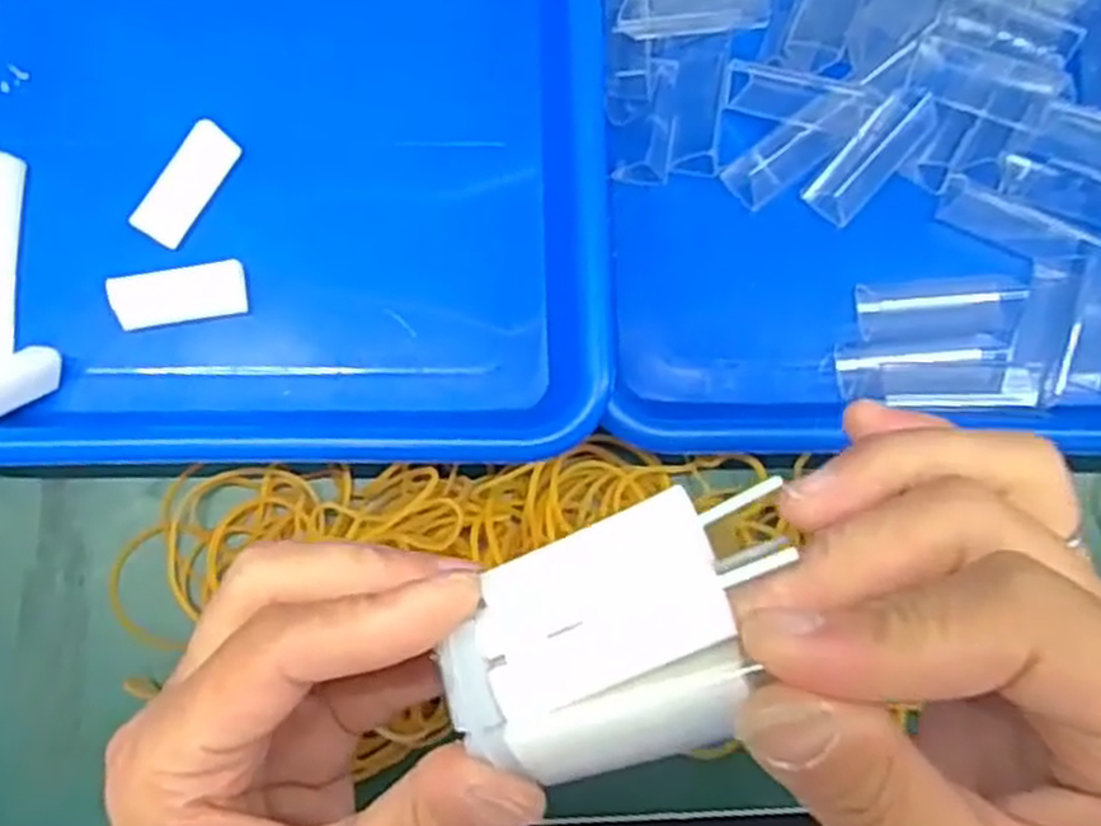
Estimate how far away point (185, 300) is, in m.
0.329
